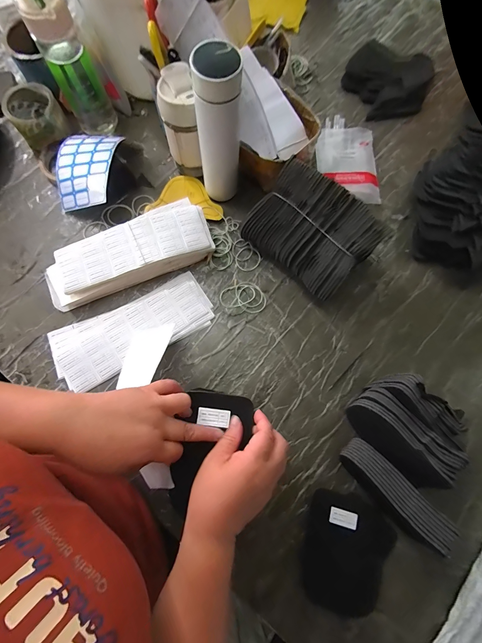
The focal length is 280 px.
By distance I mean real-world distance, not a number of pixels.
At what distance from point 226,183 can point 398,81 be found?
1.426 ft

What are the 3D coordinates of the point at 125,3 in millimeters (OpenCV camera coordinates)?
(-180, -496, 435)

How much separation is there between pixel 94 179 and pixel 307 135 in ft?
1.27

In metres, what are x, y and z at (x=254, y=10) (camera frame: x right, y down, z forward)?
(0.028, -0.676, 0.608)

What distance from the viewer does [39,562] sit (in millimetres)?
182

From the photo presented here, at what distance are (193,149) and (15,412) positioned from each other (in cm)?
46.6

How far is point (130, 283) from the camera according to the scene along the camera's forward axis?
49.5cm

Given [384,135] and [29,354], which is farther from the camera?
[384,135]

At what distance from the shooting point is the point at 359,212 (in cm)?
44.1

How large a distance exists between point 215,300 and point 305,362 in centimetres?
19.3

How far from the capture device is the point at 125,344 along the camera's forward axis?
0.47 metres

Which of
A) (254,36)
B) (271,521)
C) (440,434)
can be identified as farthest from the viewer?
(254,36)

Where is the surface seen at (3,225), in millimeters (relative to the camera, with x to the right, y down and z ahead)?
(-446, -179, 518)

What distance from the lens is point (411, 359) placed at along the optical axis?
1.613ft

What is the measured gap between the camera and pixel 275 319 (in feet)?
1.64

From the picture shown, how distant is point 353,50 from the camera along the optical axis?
620 mm

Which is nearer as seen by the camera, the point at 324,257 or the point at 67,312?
the point at 324,257

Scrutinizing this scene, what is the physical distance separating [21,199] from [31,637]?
632 millimetres

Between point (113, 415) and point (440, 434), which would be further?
point (440, 434)

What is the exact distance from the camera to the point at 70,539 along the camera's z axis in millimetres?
204

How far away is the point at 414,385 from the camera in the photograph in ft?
1.26

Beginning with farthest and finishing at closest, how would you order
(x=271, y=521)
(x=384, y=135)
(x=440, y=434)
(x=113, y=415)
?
(x=384, y=135) → (x=271, y=521) → (x=440, y=434) → (x=113, y=415)

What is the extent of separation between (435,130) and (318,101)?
25.0cm
